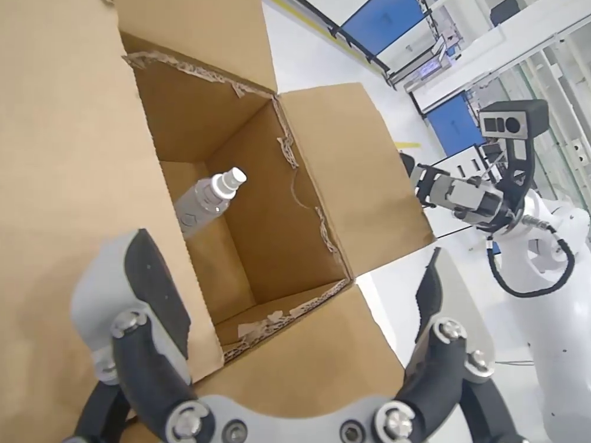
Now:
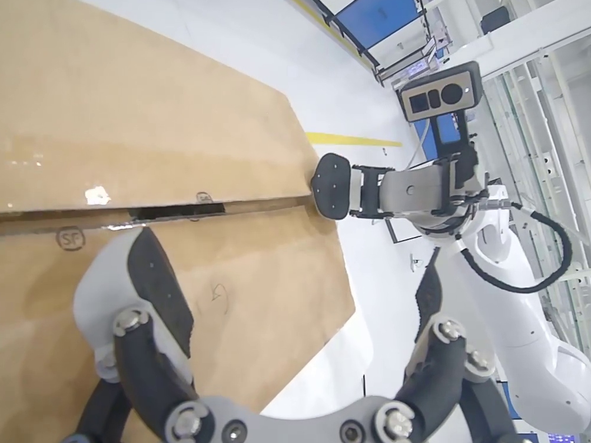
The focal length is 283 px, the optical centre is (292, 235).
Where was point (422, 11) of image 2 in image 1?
[427, 11]
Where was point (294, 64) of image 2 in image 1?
[304, 77]
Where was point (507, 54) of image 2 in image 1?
[520, 43]
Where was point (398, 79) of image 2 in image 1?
[410, 81]
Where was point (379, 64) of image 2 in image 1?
[390, 68]
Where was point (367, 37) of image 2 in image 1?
[374, 44]
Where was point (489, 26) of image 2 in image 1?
[499, 18]
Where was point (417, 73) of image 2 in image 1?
[429, 73]
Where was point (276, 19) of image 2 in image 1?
[284, 37]
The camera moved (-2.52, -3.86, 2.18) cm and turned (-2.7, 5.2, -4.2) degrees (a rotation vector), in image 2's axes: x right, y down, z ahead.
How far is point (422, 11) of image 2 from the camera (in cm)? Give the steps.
Same point in image 1: (427, 11)
Lens distortion: too large to triangulate
Depth ≈ 344.3 cm
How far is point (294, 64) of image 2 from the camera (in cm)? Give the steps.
Same point in image 1: (304, 77)
Lens distortion: small
With the camera's turn undone = (304, 77) rotated by (2.7, -5.2, 4.2) degrees = (291, 60)
Disparity in y = 60 − 64 = -4 px, too small to triangulate
Depth ≈ 224.6 cm
